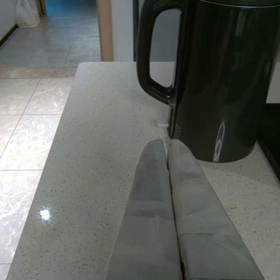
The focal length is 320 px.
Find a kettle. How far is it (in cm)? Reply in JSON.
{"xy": [224, 75], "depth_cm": 39.8}
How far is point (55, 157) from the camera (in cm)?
49.2
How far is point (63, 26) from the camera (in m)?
4.201
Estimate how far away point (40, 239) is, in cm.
37.4
